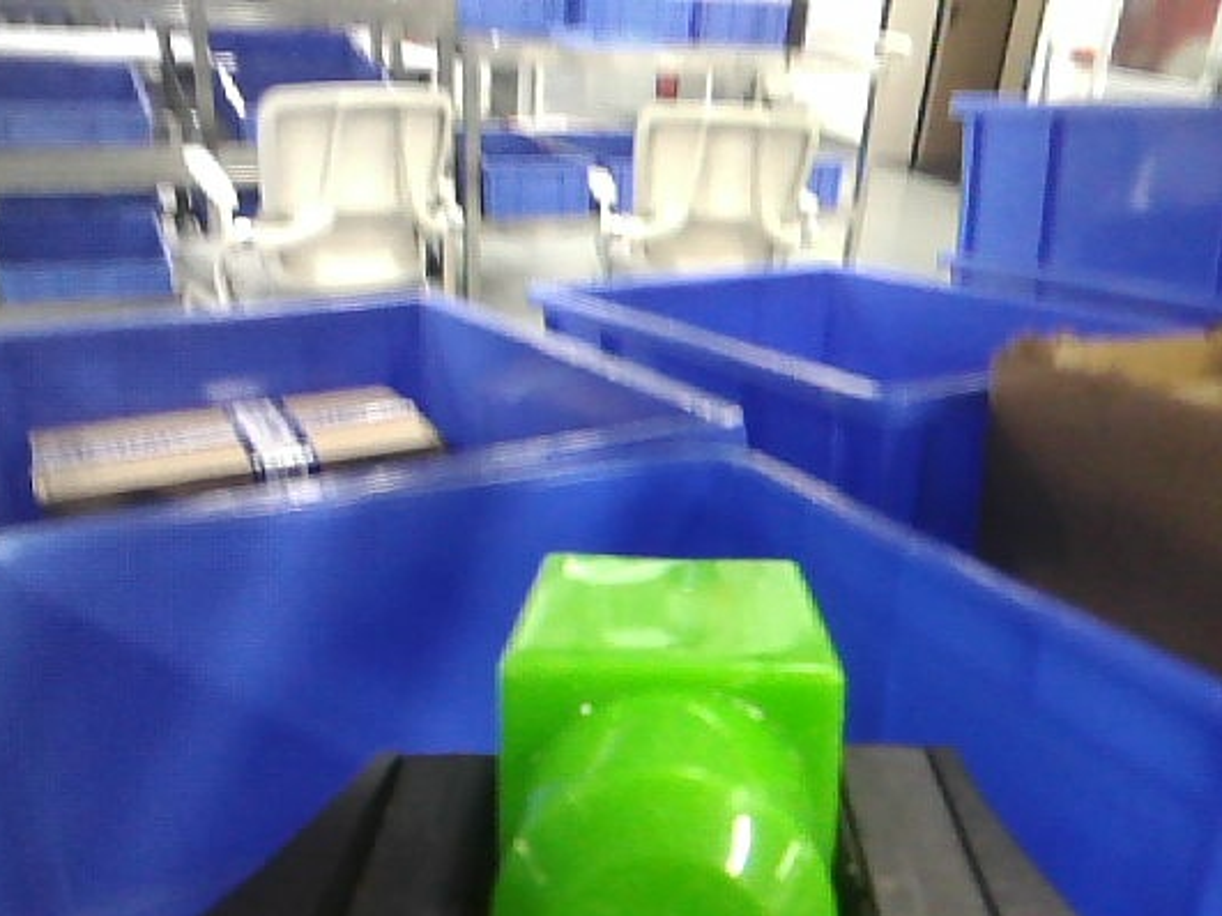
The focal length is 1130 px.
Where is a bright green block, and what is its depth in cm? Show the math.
Pixel: (673, 689)
Endpoints: (501, 827), (832, 840)
Size in the image = √((832 − 501)² + (840 − 827)²) = 331 px
Physical size ≈ 2.7 cm
Depth = focal length × physical size ÷ size in the image = 1130 × 2.7 ÷ 331 = 9.2 cm
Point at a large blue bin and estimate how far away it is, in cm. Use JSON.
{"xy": [150, 673], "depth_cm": 41.5}
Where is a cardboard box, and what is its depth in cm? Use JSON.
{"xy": [95, 466], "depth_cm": 69.7}
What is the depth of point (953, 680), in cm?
38.9
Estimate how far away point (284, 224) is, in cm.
199.9
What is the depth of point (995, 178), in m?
1.105
